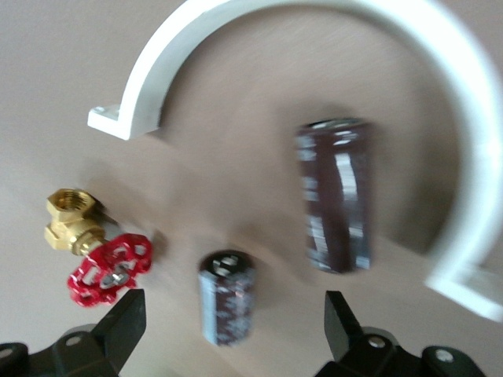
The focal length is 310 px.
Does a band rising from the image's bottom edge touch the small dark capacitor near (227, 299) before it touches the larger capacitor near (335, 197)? Yes
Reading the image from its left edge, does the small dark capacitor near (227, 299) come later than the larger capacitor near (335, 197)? No
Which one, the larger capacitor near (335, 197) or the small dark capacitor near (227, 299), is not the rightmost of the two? The small dark capacitor
